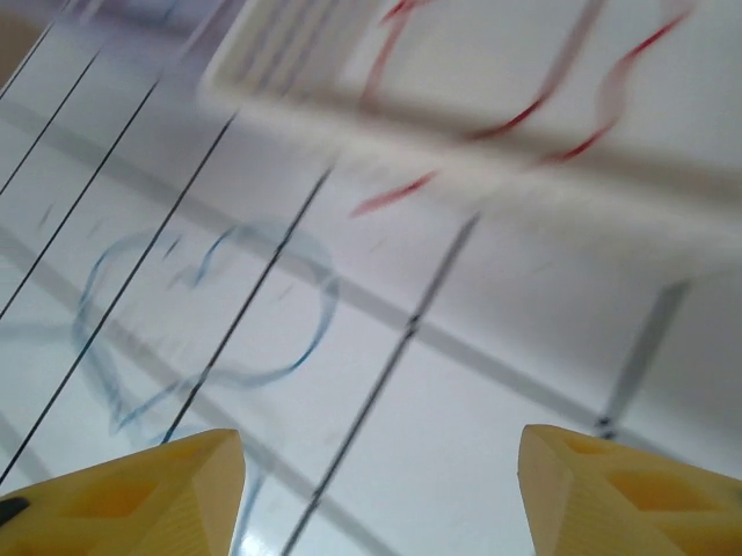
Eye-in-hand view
(1) The white basket @ (678, 226), left of the hand or right of it?
Solution: right
